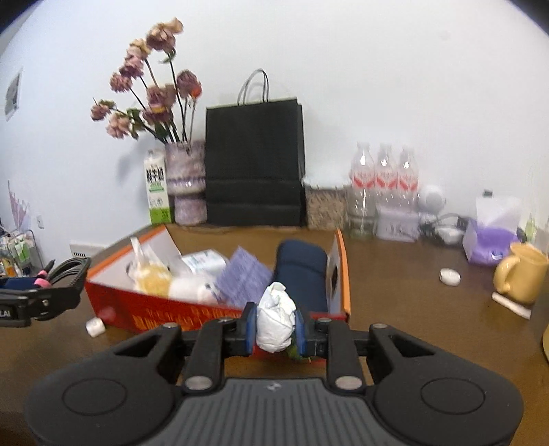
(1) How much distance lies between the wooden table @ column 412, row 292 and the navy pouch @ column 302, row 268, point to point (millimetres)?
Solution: Estimated: 190 mm.
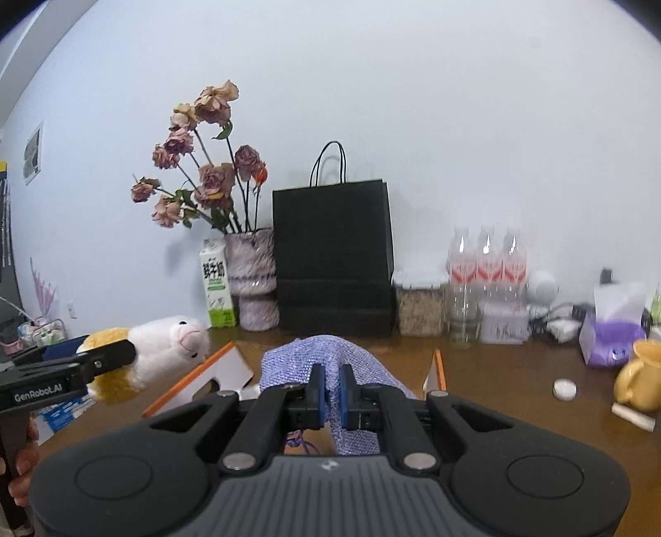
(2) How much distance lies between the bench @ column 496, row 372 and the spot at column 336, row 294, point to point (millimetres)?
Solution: Estimated: 359 mm.
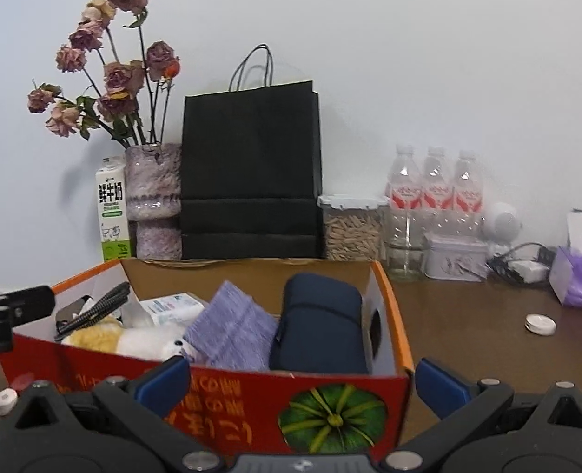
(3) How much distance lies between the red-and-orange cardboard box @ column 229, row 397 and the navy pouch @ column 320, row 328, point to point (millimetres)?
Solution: Estimated: 99 mm.
